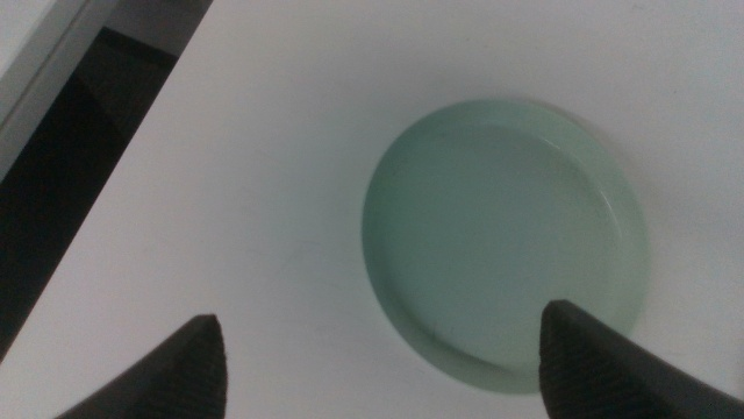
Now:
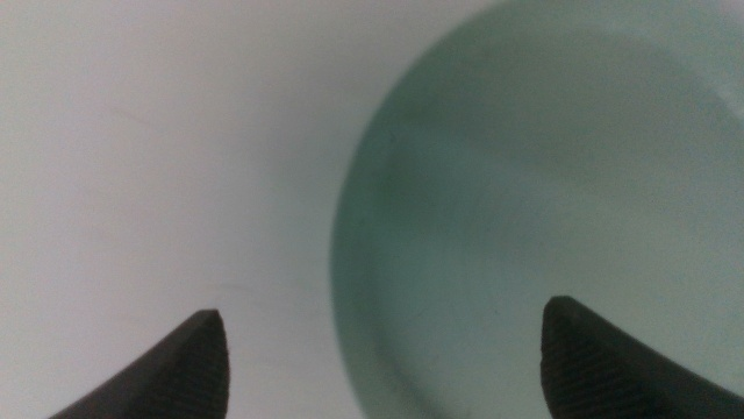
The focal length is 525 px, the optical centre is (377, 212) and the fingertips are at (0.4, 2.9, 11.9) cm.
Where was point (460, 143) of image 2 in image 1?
[434, 175]
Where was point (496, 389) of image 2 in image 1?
[454, 311]
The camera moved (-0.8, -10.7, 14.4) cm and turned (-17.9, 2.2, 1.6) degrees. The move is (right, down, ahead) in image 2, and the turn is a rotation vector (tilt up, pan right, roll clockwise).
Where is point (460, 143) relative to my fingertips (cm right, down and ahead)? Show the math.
Match in image 1: (434, 175)
Lens distortion: small
Without the rotation = (434, 175) rotated by (17.9, -2.2, -1.6) degrees = (413, 0)
Parallax in y = 0 - 143 = -143 px
Pixels from centre = 0 - 212 = -212 px
Depth = (focal length · move down - pixels from centre · move ahead) / parallax = (525 · (-10.7) - (-212) · 14.4) / (-143) = (-5617.5 - (-3052.8)) / (-143) = -2564.7 / (-143) = 17.9 cm
Right of the camera = (x - centre x) · depth / focal length = (460 - 377) · 17.9 / 525 = 2.8 cm
Down from the camera = (y - centre y) · depth / focal length = (143 - 212) · 17.9 / 525 = -2.4 cm
Offset = (right, down, depth) - fingertips = (2.8, -2.4, 17.9) - (0.4, 2.9, 11.9) = (2.4, -5.3, 6.0) cm
Is that point where the fingertips would close? no
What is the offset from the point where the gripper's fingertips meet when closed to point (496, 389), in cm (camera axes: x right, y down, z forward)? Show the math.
Match in image 1: (454, 311)
Lens distortion: small
Without the rotation = (454, 311) rotated by (17.9, -2.2, -1.6) degrees = (433, 144)
Parallax in y = 144 - 389 = -245 px
Pixels from centre = 144 - 212 = -68 px
Depth = (focal length · move down - pixels from centre · move ahead) / parallax = (525 · (-10.7) - (-68) · 14.4) / (-245) = (-5617.5 - (-979.2)) / (-245) = -4638.3 / (-245) = 18.9 cm
Right of the camera = (x - centre x) · depth / focal length = (496 - 377) · 18.9 / 525 = 4.3 cm
Down from the camera = (y - centre y) · depth / focal length = (389 - 212) · 18.9 / 525 = 6.4 cm
Offset = (right, down, depth) - fingertips = (4.3, 6.4, 18.9) - (0.4, 2.9, 11.9) = (3.9, 3.5, 7.0) cm
Is that point where the fingertips would close? no
